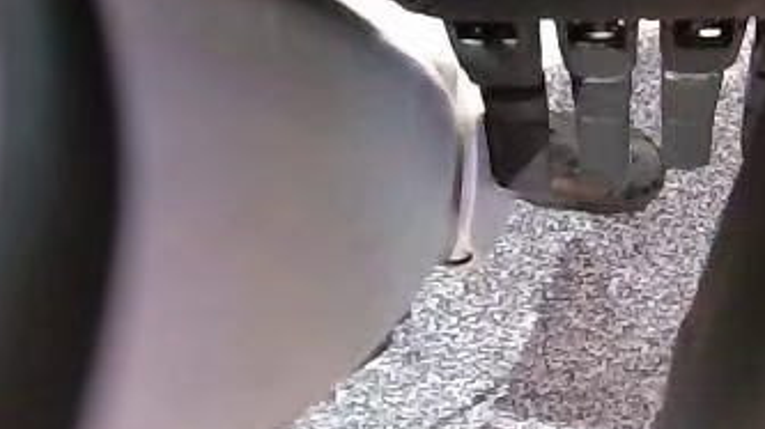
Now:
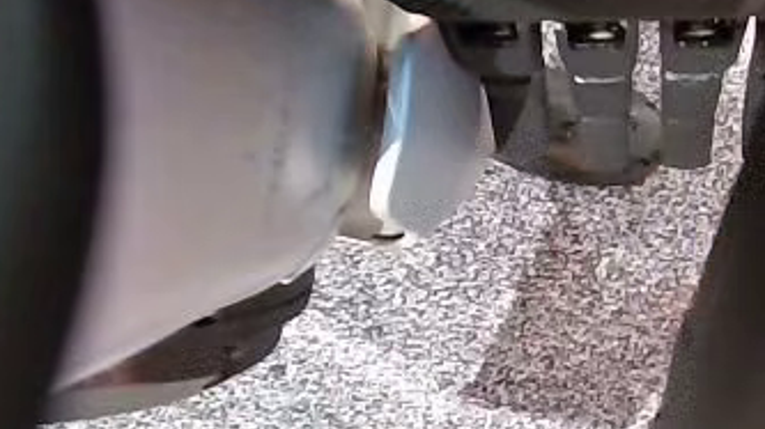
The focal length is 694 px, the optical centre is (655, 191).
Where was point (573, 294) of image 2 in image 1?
[588, 313]
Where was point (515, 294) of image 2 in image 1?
[537, 316]
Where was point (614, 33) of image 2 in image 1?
on the gripper
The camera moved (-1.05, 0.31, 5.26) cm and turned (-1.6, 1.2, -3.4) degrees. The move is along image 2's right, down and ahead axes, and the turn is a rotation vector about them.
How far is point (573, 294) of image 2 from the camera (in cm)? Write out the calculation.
In image 1: (588, 313)
Lens distortion: small
Without the rotation = (588, 313) rotated by (1.6, -1.2, 3.4) degrees = (567, 289)
Shift in x = 567 - 573 = -6 px, too small to triangulate
Depth ~ 47.7 cm
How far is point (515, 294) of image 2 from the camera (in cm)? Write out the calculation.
In image 1: (537, 316)
Lens distortion: small
Without the rotation = (537, 316) rotated by (1.6, -1.2, 3.4) degrees = (516, 289)
Shift in y = 289 - 294 = -5 px, too small to triangulate
Depth ~ 47.6 cm
